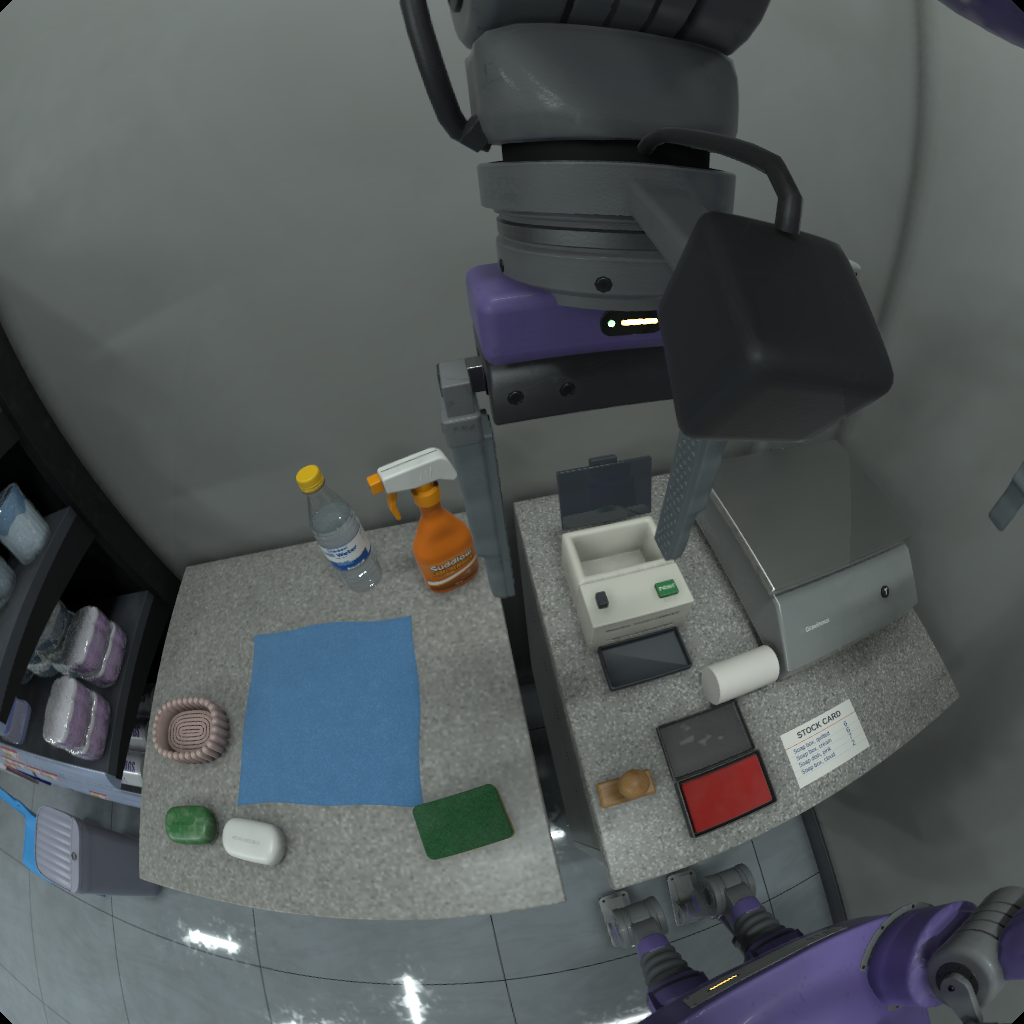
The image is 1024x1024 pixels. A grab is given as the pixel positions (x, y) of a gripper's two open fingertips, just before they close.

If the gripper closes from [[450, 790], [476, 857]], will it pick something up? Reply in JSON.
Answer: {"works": true}

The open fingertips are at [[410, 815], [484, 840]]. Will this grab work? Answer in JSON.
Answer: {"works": false, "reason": "finger_hits_object"}

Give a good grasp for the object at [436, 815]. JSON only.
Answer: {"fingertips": [[453, 788], [478, 857]]}

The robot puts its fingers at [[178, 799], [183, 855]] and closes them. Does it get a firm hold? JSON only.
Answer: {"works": true}

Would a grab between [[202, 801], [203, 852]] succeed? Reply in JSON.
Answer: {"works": true}

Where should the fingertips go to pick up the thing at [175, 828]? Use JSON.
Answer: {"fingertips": [[194, 801], [198, 852]]}

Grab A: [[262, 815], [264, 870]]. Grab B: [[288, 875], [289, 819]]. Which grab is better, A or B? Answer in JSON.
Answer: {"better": "A", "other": "slips"}

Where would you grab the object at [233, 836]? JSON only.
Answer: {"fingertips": [[257, 869], [259, 814]]}

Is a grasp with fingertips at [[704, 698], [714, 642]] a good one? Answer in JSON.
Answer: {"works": false, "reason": "slips"}

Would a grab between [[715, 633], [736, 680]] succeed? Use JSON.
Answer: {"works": false, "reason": "finger_hits_object"}

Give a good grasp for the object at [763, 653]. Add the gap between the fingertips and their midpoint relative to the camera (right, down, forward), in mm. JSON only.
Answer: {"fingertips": [[729, 654], [749, 701]], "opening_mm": 68, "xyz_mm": [279, 204, 452]}

